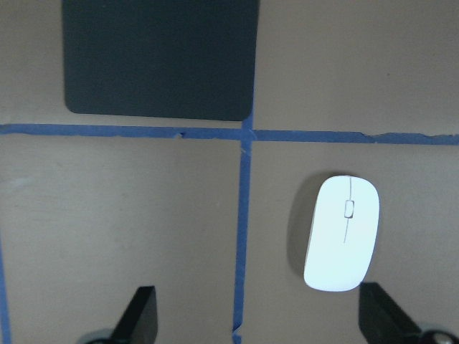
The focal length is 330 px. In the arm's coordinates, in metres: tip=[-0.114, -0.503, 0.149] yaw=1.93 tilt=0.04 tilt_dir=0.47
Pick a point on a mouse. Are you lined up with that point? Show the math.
Mouse: pixel (341, 243)
Where the gripper would land: (244, 211)
Error right in the picture ≈ 0.085 m
Error up in the picture ≈ -0.027 m
Picture right, in the arm's axes = (cos(yaw), sin(yaw)) = (cos(1.93), sin(1.93)) = (-0.352, 0.936)
Picture up, in the arm's axes = (-sin(yaw), cos(yaw)) = (-0.936, -0.352)
Move = error right * picture right + error up * picture up = 0.085 * (-0.352, 0.936) + (-0.027) * (-0.936, -0.352) = (-0.005, 0.089) m
Target = tip + move = (-0.114, -0.503) + (-0.005, 0.089) = (-0.119, -0.414) m
Distance to move = sqrt((-0.005)^2 + 0.089^2) = 0.089 m
Lined up (within 0.02 m)? 0.089 >= 0.02, so no
